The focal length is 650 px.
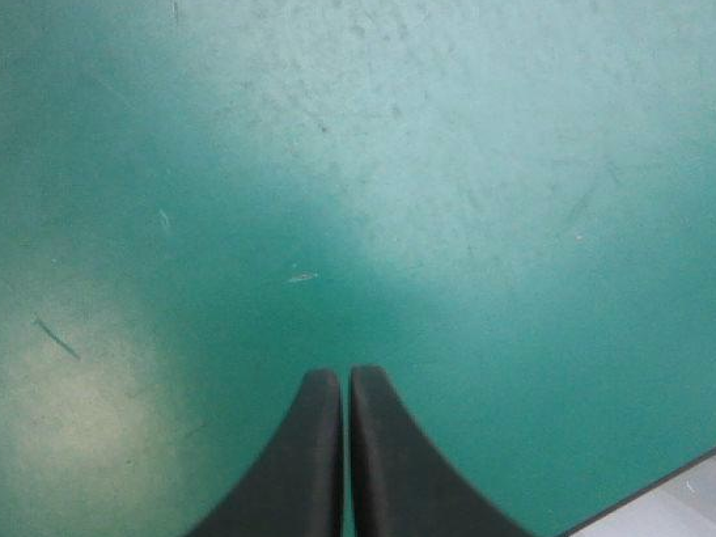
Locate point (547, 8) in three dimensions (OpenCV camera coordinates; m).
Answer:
(0.064, -0.088, 0.219)

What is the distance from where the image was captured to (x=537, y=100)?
222mm

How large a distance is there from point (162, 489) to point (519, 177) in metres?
0.163

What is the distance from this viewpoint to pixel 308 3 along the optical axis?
0.213m

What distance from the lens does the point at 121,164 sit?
214mm

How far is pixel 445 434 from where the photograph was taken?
231 mm

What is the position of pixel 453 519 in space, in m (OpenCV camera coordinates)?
(0.010, 0.027, 0.072)

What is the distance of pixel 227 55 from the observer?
0.213 metres

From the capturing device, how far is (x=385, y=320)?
0.226 meters

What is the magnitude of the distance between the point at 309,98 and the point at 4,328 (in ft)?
0.420

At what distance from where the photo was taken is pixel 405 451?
8.7 centimetres

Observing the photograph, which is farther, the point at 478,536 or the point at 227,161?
the point at 227,161

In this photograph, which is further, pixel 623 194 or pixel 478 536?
pixel 623 194

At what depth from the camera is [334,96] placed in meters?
0.217

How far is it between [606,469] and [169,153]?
0.616 ft

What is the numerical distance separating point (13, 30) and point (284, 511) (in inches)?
7.81

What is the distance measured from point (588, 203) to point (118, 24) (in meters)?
0.169

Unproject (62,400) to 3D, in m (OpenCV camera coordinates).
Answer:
(-0.100, 0.045, 0.220)

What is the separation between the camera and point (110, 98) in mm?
211

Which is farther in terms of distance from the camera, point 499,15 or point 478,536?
point 499,15

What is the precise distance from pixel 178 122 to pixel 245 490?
161 mm
